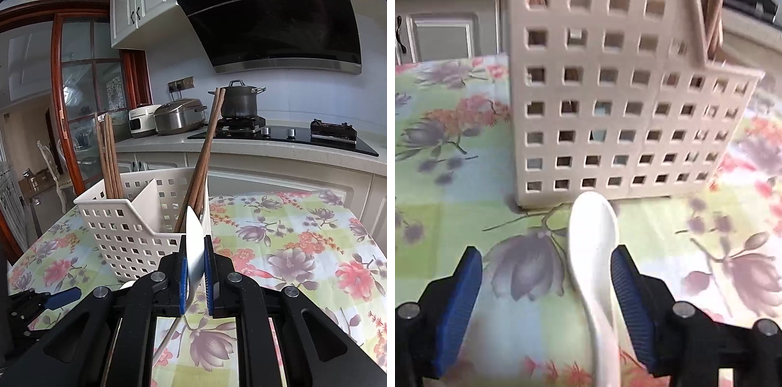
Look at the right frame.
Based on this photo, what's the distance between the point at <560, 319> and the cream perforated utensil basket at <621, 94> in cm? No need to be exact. 12 cm
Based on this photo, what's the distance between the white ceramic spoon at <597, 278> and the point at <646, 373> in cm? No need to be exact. 6 cm
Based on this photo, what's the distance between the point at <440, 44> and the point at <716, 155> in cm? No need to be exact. 81 cm
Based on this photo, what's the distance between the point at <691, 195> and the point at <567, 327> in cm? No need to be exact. 14 cm
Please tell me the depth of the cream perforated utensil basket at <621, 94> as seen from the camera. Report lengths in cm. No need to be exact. 14 cm
